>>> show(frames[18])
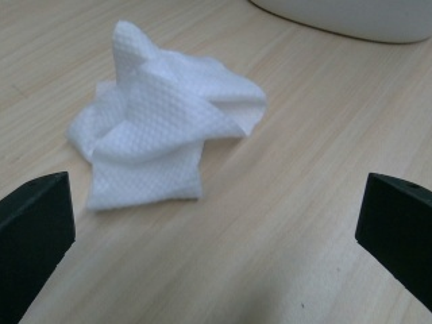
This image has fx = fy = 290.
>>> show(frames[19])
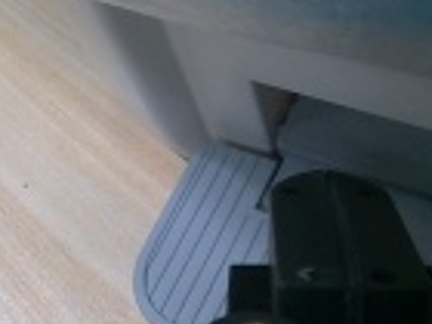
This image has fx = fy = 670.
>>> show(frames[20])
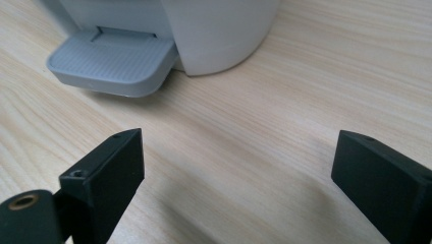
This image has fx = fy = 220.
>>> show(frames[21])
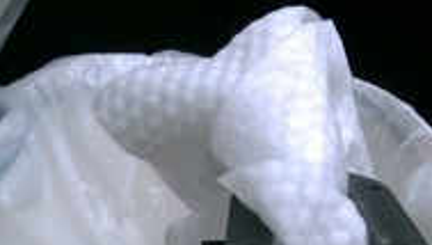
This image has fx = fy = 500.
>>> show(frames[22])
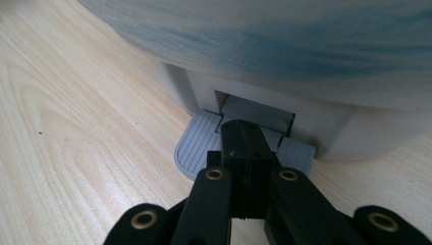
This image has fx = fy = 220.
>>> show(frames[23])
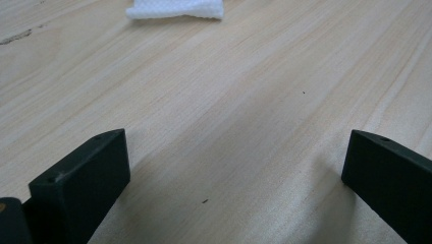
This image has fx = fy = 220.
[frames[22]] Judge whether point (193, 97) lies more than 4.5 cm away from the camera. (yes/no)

yes

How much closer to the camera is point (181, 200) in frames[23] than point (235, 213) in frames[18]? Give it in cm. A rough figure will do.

6

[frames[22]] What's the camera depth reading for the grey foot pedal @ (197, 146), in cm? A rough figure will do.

10

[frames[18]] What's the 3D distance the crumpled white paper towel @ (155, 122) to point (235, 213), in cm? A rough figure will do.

6

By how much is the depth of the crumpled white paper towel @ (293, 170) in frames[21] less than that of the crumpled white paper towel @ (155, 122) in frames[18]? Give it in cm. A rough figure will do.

5

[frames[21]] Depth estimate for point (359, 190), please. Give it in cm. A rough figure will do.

10

